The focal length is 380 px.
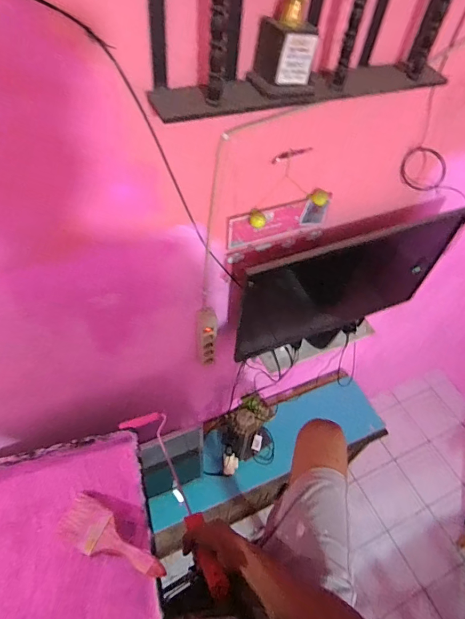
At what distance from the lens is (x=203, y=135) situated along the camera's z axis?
752mm

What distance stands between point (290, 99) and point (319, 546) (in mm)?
734

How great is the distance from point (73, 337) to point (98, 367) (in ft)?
0.613

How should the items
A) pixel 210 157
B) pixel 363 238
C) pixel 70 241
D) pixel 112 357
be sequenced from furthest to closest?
pixel 112 357 → pixel 363 238 → pixel 70 241 → pixel 210 157

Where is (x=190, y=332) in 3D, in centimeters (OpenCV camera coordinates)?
(-14.4, 7.7, 128.6)

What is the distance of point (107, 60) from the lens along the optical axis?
599 mm

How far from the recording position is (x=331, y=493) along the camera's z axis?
1.977ft

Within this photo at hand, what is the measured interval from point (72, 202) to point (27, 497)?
57.6cm

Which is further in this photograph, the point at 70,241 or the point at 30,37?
the point at 70,241

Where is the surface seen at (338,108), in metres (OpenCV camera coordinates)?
(0.234, -0.446, 0.839)

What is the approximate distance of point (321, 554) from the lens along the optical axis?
537 mm

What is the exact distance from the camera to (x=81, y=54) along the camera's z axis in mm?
587

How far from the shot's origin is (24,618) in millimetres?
491

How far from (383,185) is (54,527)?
1123mm

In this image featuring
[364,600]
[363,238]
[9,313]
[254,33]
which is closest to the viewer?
[254,33]

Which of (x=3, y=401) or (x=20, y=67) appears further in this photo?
(x=3, y=401)

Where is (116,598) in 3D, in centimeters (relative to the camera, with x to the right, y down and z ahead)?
(-15.3, 38.2, 50.0)

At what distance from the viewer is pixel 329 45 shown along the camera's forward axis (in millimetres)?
726

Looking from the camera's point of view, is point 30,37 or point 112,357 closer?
point 30,37

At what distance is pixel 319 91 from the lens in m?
0.690

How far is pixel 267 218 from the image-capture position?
3.276 ft

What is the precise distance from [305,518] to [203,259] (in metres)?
0.668

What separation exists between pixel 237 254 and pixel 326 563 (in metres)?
0.742
